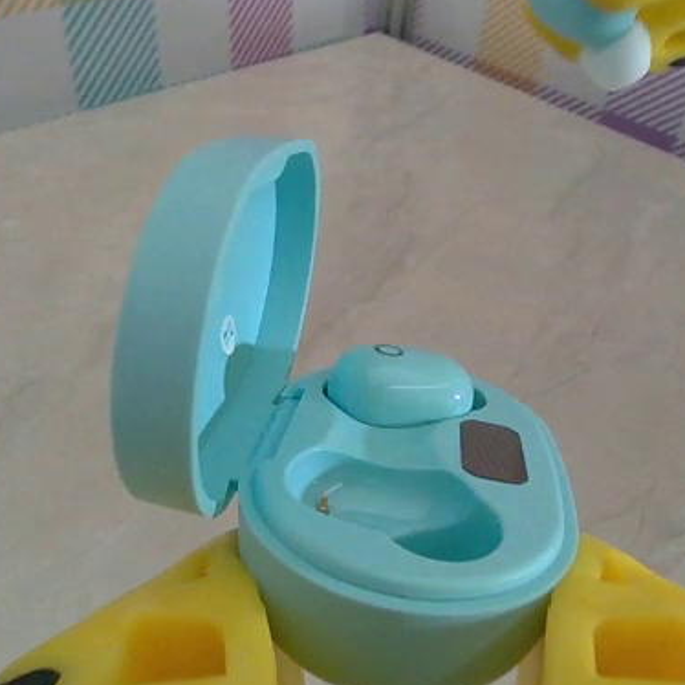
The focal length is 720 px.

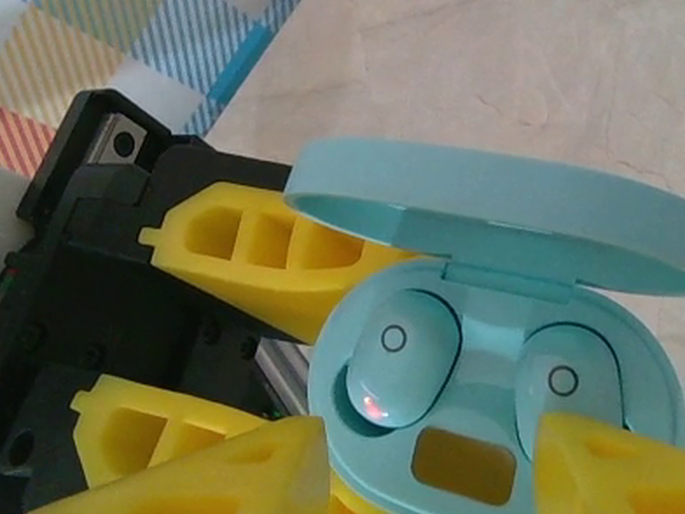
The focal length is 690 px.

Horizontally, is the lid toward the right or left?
right
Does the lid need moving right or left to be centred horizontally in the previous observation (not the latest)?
right
